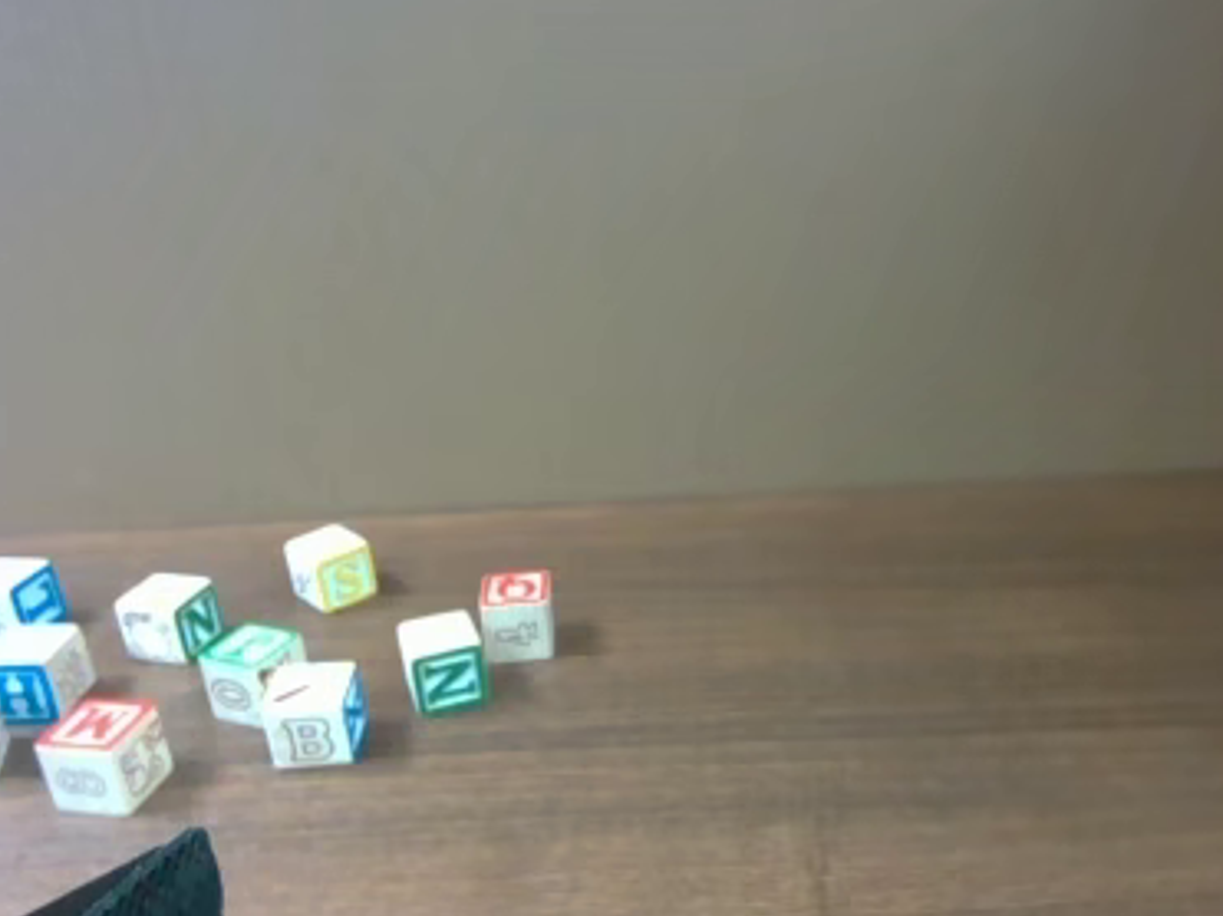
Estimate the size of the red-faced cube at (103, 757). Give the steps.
True size ≈ 4.1 cm
Edge pixels: (103, 700), (103, 812)
Size in the image = 812 − 700 = 112 px
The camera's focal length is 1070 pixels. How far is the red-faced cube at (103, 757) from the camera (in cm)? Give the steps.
Depth = focal length × true size / size in the image = 1070 × 4.1 / 112 = 39.2 cm
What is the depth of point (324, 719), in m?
0.40
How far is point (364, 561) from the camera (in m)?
0.53
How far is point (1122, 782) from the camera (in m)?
0.40
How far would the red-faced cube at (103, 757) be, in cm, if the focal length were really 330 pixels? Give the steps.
Depth = focal length × true size / size in the image = 330 × 4.1 / 112 = 12.1 cm
